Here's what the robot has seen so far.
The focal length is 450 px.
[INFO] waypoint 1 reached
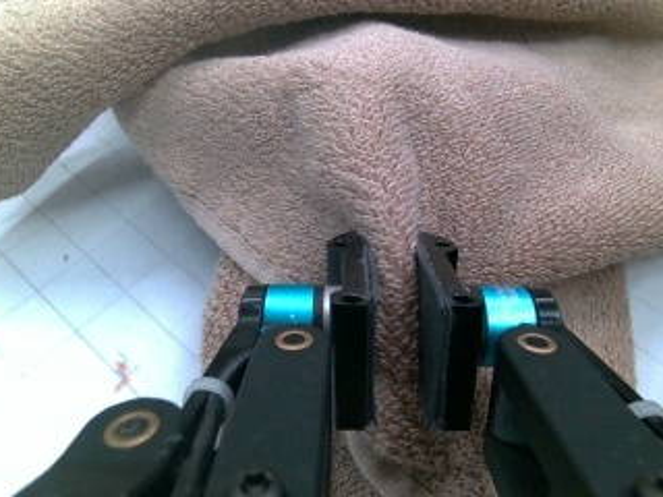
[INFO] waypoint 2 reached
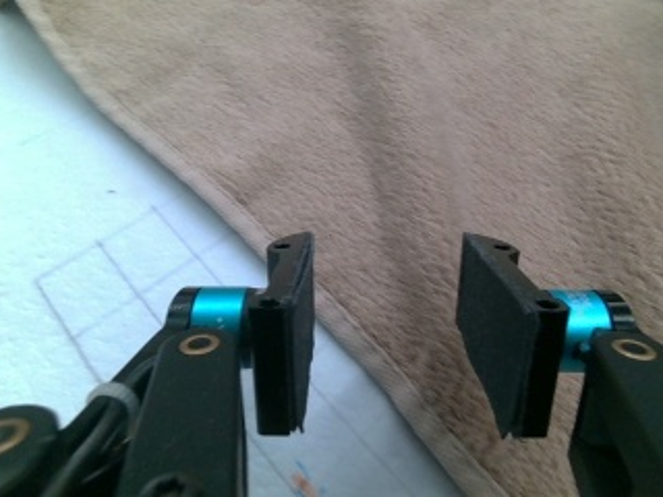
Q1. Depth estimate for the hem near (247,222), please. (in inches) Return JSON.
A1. {"value_in": 5.7}

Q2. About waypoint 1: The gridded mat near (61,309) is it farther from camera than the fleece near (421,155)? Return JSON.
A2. {"value": true}

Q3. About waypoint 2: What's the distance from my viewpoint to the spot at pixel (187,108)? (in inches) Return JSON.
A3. {"value_in": 6.8}

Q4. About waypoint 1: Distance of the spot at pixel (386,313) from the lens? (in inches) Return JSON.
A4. {"value_in": 3.9}

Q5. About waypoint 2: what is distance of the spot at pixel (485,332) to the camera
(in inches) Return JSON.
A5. {"value_in": 3.5}

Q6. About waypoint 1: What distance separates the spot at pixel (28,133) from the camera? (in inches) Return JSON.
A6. {"value_in": 5.2}

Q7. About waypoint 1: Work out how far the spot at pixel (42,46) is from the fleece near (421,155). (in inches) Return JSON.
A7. {"value_in": 4.1}

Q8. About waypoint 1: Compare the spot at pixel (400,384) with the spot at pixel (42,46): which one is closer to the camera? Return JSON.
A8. {"value": "spot at pixel (400,384)"}

